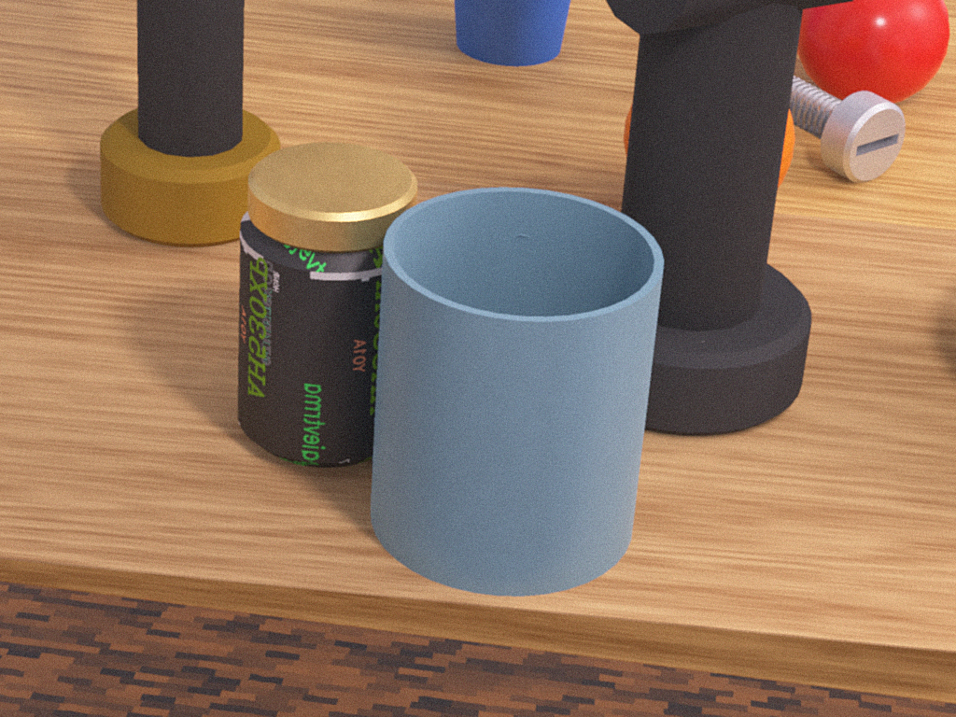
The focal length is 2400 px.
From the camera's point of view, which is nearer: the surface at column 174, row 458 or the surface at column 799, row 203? The surface at column 174, row 458.
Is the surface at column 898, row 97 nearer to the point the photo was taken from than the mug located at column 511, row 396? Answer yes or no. No.
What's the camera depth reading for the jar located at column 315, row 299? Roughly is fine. 797 millimeters.
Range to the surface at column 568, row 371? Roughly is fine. 739 millimeters.
